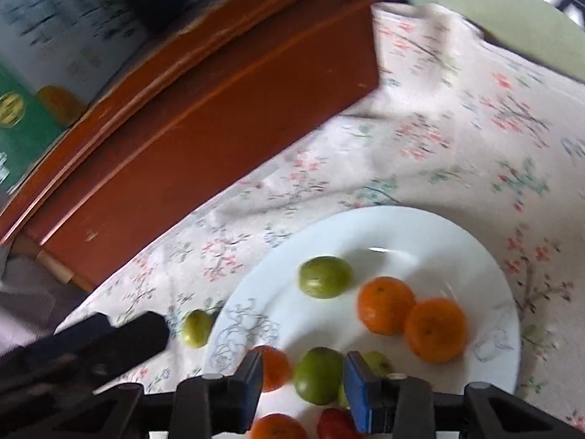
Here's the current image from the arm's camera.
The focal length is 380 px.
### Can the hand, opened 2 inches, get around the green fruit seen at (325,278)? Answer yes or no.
Yes

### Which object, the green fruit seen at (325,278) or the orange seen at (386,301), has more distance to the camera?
The green fruit

